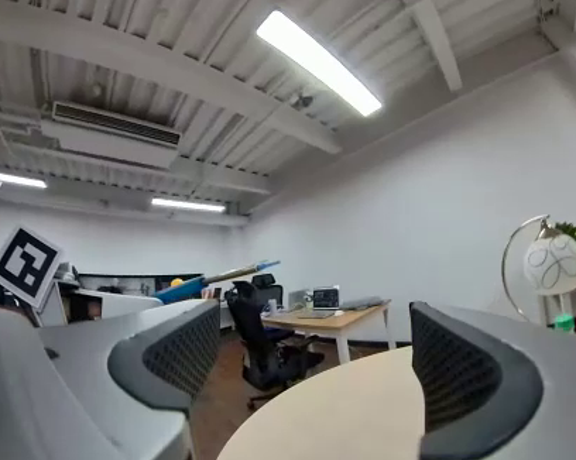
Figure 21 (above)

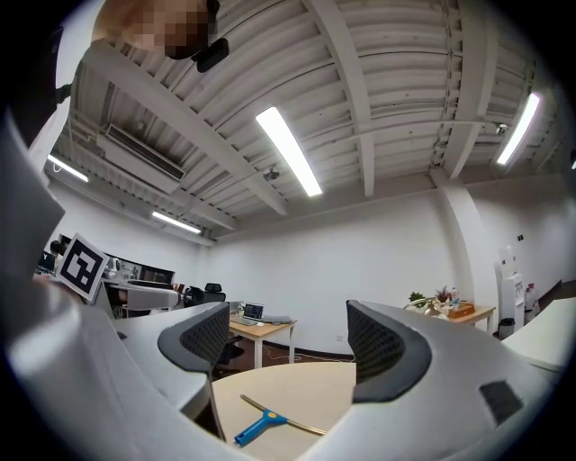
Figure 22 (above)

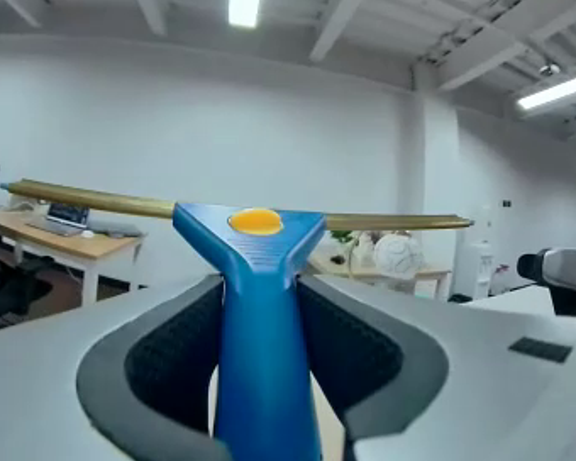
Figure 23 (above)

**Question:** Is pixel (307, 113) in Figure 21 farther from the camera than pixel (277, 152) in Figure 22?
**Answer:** Yes

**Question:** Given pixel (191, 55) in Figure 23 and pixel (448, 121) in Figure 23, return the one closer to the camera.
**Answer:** pixel (191, 55) in Figure 23

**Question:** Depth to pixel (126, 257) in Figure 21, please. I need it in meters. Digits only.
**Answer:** 4.02

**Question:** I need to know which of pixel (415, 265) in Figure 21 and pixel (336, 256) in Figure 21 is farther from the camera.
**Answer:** pixel (336, 256) in Figure 21

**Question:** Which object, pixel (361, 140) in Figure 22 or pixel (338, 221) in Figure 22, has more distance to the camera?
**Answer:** pixel (338, 221) in Figure 22

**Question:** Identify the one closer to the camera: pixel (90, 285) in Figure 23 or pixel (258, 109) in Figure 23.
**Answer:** pixel (90, 285) in Figure 23

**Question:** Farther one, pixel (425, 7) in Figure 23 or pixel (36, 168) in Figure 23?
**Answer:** pixel (36, 168) in Figure 23

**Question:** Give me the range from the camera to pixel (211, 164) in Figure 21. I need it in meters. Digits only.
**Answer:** 3.41

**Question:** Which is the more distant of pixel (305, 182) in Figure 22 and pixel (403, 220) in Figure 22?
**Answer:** pixel (403, 220) in Figure 22

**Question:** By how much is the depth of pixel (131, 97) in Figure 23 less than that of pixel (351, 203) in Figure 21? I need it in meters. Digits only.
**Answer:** 0.76

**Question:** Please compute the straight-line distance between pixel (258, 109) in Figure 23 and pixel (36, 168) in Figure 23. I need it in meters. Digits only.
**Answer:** 2.65

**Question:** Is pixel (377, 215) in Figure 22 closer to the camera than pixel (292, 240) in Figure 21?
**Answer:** Yes

